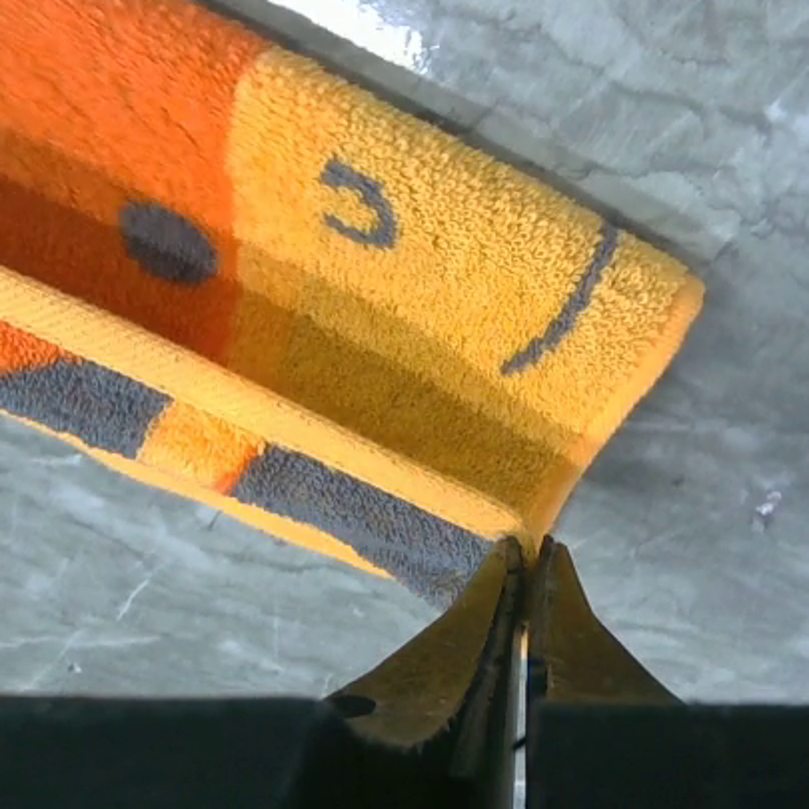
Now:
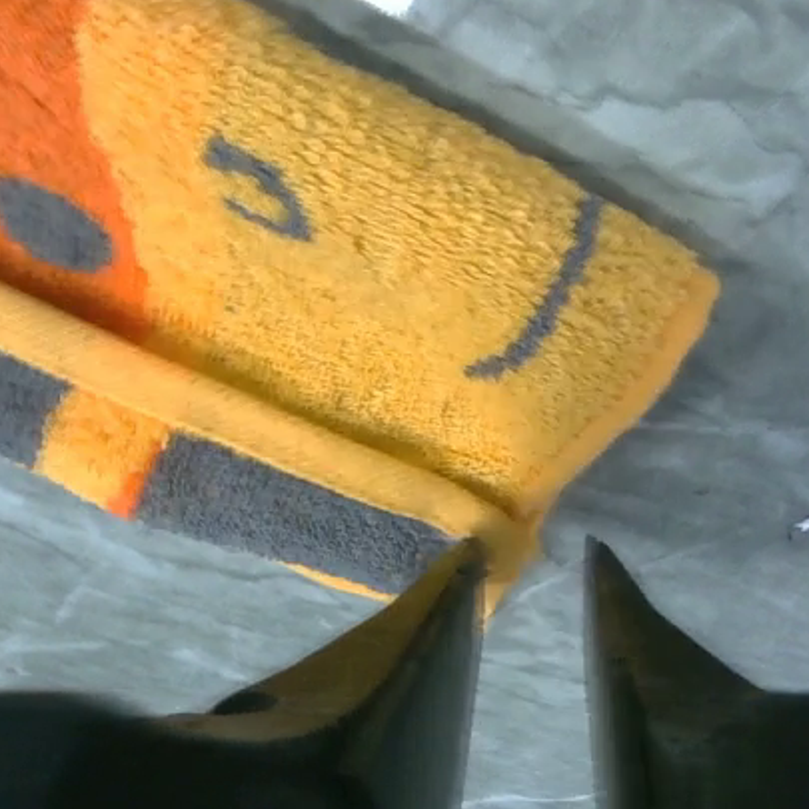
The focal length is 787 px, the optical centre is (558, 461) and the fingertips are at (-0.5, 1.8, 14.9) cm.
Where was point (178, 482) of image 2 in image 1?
[269, 484]
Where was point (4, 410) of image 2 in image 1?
[109, 415]
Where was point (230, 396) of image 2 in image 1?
[305, 415]
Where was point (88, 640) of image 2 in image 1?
[144, 634]
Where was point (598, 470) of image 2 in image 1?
[593, 464]
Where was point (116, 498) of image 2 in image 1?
[209, 493]
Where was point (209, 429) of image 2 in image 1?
[299, 444]
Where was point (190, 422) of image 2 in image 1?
[282, 436]
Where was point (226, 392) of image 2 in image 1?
[301, 411]
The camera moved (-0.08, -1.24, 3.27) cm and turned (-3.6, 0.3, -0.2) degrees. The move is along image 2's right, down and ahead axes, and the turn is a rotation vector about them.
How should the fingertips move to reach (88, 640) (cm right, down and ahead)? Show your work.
In image 1: (144, 634)
Lens distortion: small
Without the rotation = (144, 634) rotated by (3.6, -0.3, 0.2) degrees = (143, 582)
Parallax in y = 582 - 640 = -58 px
Pixels from centre = 582 - 461 = 121 px
Depth = (focal length * move down - pixels from centre * move ahead) / parallax = (787 * (-1.24) - 121 * 3.27) / (-58) = (-975.88 - 395.67) / (-58) = -1371.55 / (-58) = 23.6 cm
Right of the camera: about -14.3 cm
Down from the camera: about 5.4 cm
From the fingertips = (right, down, depth) - fingertips = (-14.3, 5.4, 23.6) - (-0.5, 1.8, 14.9) = (-13.8, 3.6, 8.7) cm
Between the fingers? no
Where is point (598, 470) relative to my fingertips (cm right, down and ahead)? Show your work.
In image 1: (593, 464)
Lens distortion: small
Without the rotation = (593, 464) rotated by (3.6, -0.3, 0.2) degrees = (589, 415)
Parallax in y = 415 - 470 = -55 px
Pixels from centre = 415 - 461 = -46 px
Depth = (focal length * move down - pixels from centre * move ahead) / parallax = (787 * (-1.24) - (-46) * 3.27) / (-55) = (-975.88 - (-150.42)) / (-55) = -825.46 / (-55) = 15.0 cm
Right of the camera = (x - centre x) * depth / focal length = (598 - 558) * 15.0 / 787 = 0.8 cm
Down from the camera = (y - centre y) * depth / focal length = (470 - 461) * 15.0 / 787 = 0.2 cm
From the fingertips = (right, down, depth) - fingertips = (0.8, 0.2, 15.0) - (-0.5, 1.8, 14.9) = (1.3, -1.6, 0.1) cm
Between the fingers? maybe
